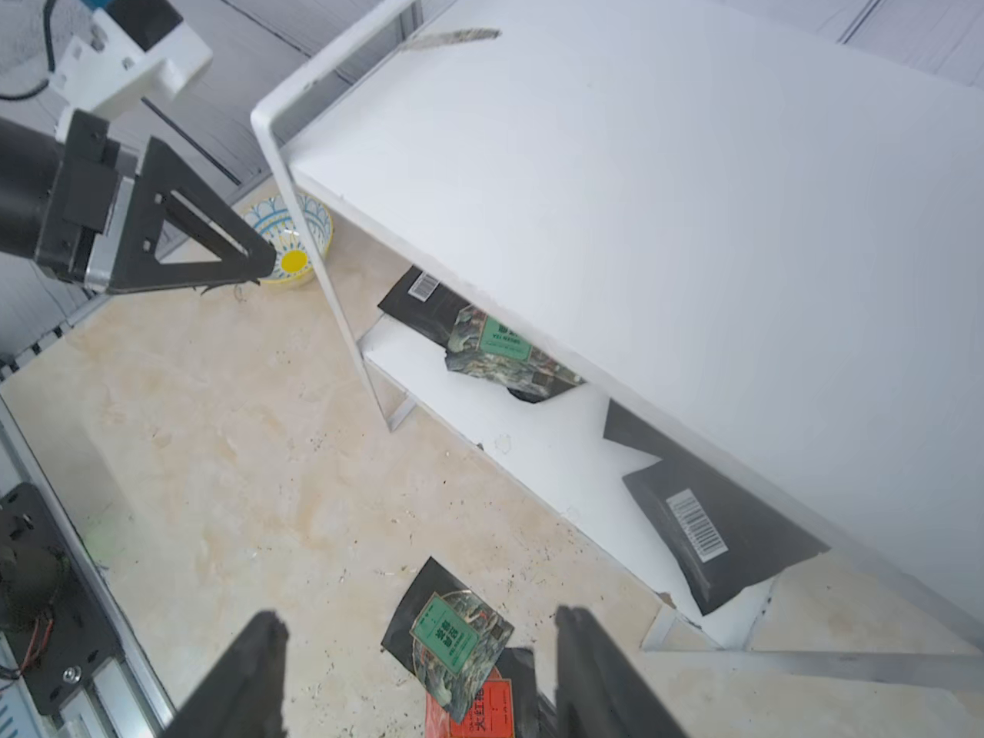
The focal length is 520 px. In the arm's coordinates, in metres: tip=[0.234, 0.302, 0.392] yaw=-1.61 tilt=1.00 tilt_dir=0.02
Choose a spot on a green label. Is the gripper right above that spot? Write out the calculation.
Green label: at (442, 630)
Going straight down, the gripper lands at: (475, 647)
Error right in the image ≈ -0.026 m
Error up in the image ≈ 0.011 m
Image right, in the arm's axes = (cos(yaw), sin(yaw)) = (cos(-1.61), sin(-1.61)) = (-0.039, -0.999)
Image up, in the arm's axes = (-sin(yaw), cos(yaw)) = (0.999, -0.039)
Move = error right × image right + error up × image up = -0.026 × (-0.039, -0.999) + 0.011 × (0.999, -0.039) = (0.012, 0.026) m
Goal = tip + move = (0.234, 0.302) + (0.012, 0.026) = (0.246, 0.328) m
Distance to move = √(0.012² + 0.026²) = 0.029 m
Lined up (within 0.02 m)? 0.029 ≥ 0.02, so no
